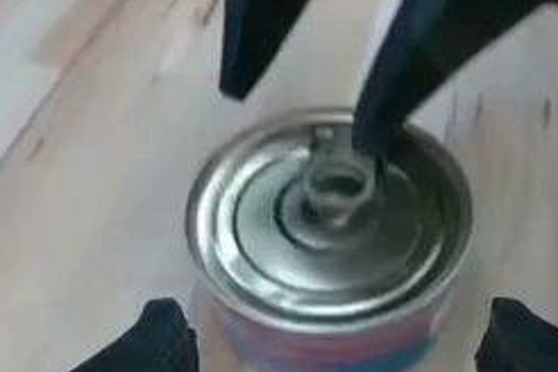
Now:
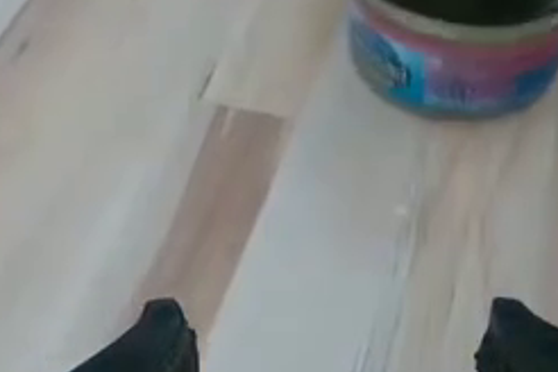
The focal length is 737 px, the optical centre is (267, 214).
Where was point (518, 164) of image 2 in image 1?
[519, 245]
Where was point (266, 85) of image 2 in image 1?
hidden
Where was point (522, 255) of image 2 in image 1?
hidden
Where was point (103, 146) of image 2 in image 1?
[117, 241]
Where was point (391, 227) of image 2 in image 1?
hidden
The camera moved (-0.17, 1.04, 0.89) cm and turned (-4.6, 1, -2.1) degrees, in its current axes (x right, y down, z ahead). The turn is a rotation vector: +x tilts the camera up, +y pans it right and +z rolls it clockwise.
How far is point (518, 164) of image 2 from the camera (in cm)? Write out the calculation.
In image 1: (519, 245)
Lens distortion: small
Without the rotation = (519, 245) rotated by (4.6, -1, 2.1) degrees = (504, 195)
Shift in y = 195 - 164 = 31 px
Pixels from centre = 195 - 214 = -19 px
Depth = (focal length * move down - pixels from centre * move ahead) / shift = (737 * 1.04 - (-19) * 0.89) / 31 = (766.48 - (-16.91)) / 31 = 783.39 / 31 = 25.3 cm
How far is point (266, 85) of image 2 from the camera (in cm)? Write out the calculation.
In image 1: hidden, so can't triangulate
Estimated depth ~ 27.6 cm
